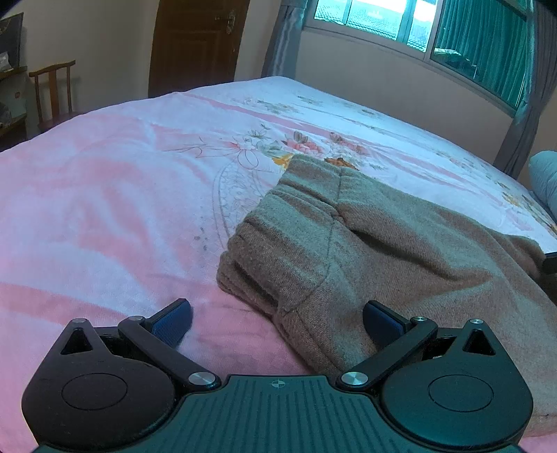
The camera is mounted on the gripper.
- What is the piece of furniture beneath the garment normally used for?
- It is normally used for sleeping or resting.
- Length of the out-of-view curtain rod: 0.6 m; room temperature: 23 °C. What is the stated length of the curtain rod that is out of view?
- The stated length of the curtain rod is 0.6 m.
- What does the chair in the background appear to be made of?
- Brown wood
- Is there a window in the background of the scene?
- Yes, there is.
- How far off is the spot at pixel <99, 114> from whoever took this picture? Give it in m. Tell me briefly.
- The spot at pixel <99, 114> sits about 0.305 m away.
